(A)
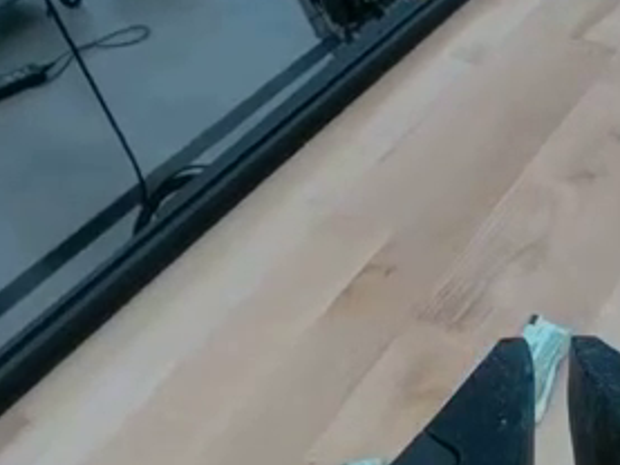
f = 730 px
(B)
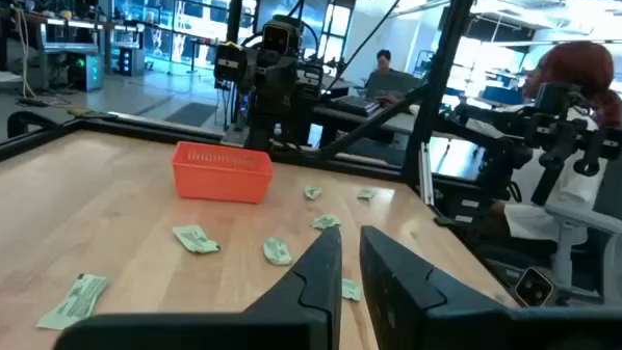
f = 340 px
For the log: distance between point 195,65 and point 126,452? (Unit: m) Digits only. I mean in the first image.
2.17
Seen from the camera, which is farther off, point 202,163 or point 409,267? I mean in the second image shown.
point 202,163
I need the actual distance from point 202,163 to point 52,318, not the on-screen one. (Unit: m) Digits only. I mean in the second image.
0.35
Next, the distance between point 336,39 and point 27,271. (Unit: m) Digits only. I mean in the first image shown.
0.96
